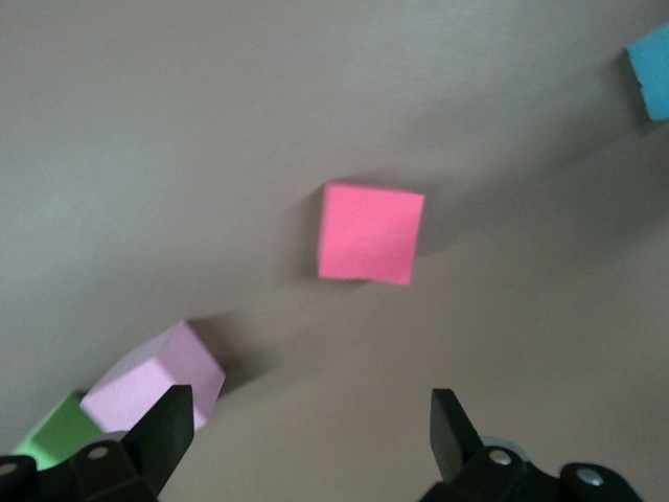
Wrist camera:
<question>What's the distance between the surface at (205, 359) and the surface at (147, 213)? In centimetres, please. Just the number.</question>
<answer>12.2</answer>
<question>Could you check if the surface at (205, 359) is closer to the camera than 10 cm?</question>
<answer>no</answer>
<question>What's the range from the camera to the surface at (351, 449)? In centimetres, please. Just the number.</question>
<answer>36.4</answer>
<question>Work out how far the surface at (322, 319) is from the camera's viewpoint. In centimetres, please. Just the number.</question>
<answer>33.3</answer>
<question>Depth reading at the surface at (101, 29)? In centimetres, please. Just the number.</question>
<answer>27.1</answer>
